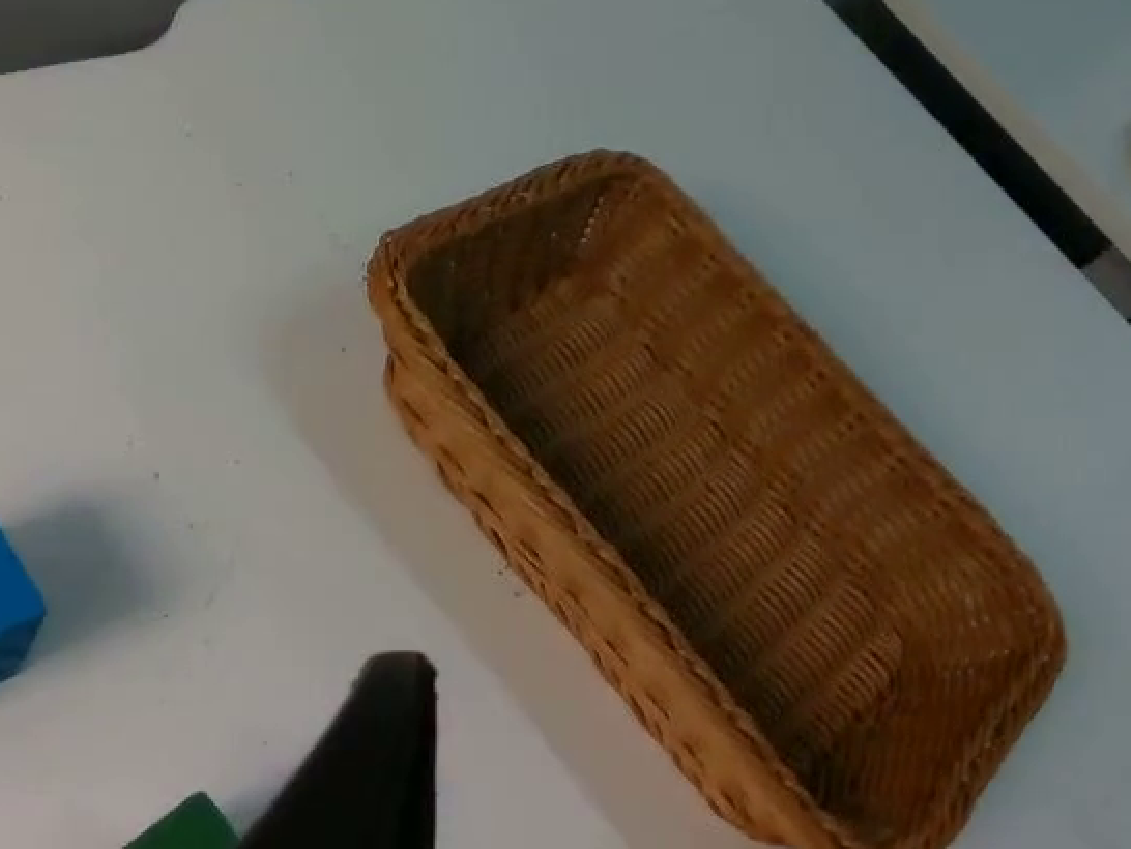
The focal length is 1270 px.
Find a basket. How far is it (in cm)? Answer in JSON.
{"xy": [837, 647], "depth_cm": 56.3}
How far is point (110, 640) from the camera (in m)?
0.433
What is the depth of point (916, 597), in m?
0.579
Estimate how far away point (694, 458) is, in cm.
59.5
